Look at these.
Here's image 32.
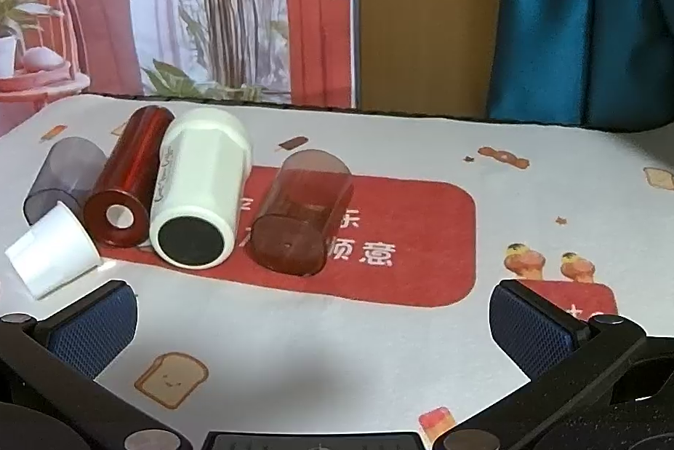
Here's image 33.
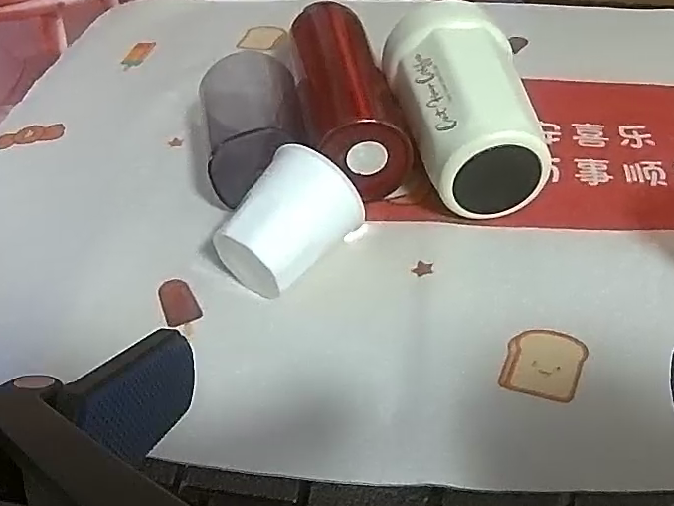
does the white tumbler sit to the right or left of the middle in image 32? Left
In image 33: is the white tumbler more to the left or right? Right
